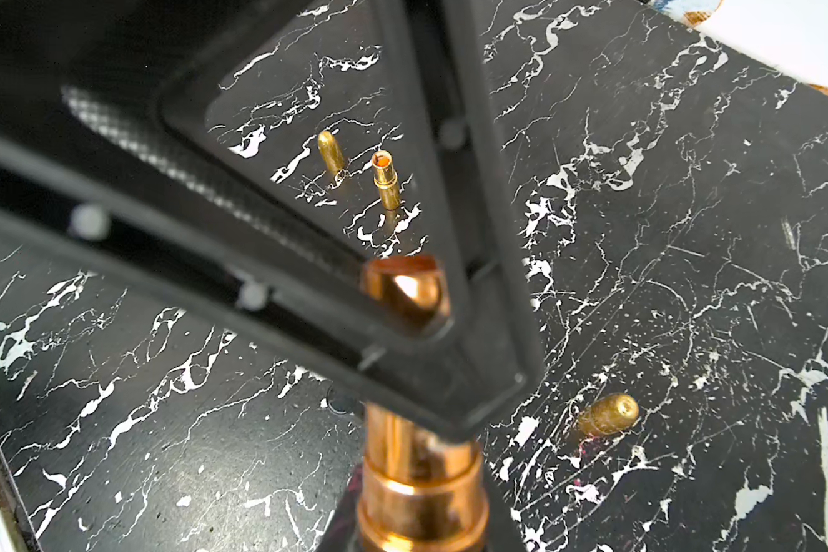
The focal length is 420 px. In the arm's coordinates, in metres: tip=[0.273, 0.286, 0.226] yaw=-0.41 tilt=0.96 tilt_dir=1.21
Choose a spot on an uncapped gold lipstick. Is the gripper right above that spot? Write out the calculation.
Uncapped gold lipstick: pixel (386, 181)
Spot straight below the gripper: (450, 486)
Gap right in the image ≈ -0.048 m
Gap up in the image ≈ 0.206 m
Image right, in the arm's axes = (cos(yaw), sin(yaw)) = (cos(-0.41), sin(-0.41)) = (0.917, -0.399)
Image up, in the arm's axes = (-sin(yaw), cos(yaw)) = (0.399, 0.917)
Move = gap right · image right + gap up · image up = -0.048 · (0.917, -0.399) + 0.206 · (0.399, 0.917) = (0.038, 0.208) m
Goal = tip + move = (0.273, 0.286) + (0.038, 0.208) = (0.311, 0.494) m
Distance to move = √(0.038² + 0.208²) = 0.211 m
Lined up (within 0.02 m)? 0.211 ≥ 0.02, so no
